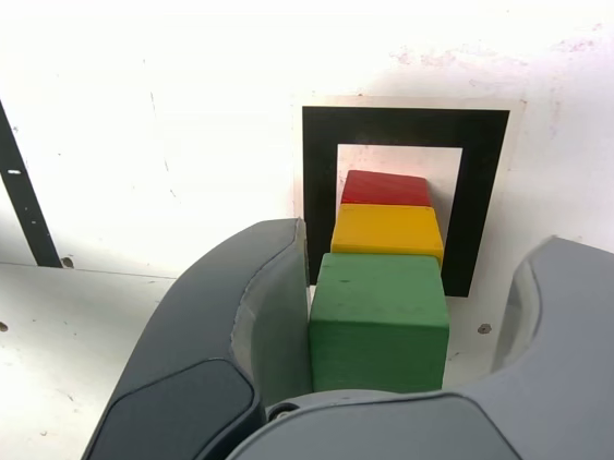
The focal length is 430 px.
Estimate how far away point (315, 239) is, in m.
0.249
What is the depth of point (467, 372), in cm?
28.2
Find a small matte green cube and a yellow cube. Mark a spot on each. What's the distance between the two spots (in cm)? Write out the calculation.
Small matte green cube: at (386, 329), depth ≈ 11.9 cm
Yellow cube: at (382, 229), depth ≈ 16.5 cm
Difference across the image ≈ 3.3 cm
Depth difference = 16.5 − 11.9 = 4.6 cm
Total distance = √(difference across the image² + depth difference²) = √(3.3² + 4.6²) = 5.7 cm
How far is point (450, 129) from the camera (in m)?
0.205
